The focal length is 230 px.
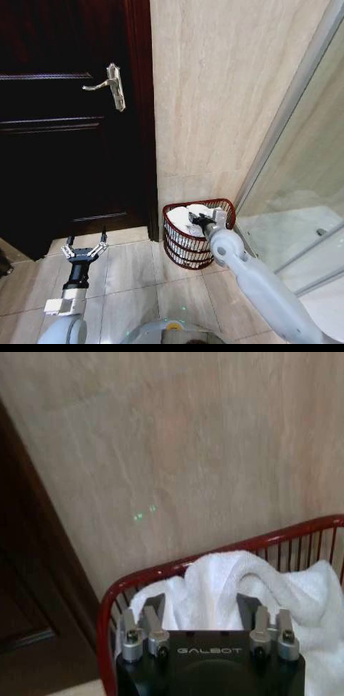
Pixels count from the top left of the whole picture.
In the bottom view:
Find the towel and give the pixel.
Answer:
(294,589)

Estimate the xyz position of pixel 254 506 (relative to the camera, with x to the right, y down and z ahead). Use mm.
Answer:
(126, -20, 346)

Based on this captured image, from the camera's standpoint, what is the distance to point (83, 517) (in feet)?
1.100

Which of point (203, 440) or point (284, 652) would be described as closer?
point (284, 652)

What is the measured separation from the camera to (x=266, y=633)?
0.401 ft

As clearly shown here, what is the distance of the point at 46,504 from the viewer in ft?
1.027

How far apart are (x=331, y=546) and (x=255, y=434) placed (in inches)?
7.99

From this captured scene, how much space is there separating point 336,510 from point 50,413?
42.4cm

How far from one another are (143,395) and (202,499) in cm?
13.0

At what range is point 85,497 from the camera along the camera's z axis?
323mm

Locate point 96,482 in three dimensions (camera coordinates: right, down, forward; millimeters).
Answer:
(-98, -41, 315)

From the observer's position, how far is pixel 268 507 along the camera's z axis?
0.348 meters

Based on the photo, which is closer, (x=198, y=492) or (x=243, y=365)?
(x=243, y=365)

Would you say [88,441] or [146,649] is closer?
[146,649]

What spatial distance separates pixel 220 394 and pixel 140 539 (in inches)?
7.40

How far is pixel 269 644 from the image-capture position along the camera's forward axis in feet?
0.383

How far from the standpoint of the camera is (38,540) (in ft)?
1.068

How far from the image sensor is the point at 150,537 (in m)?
0.357
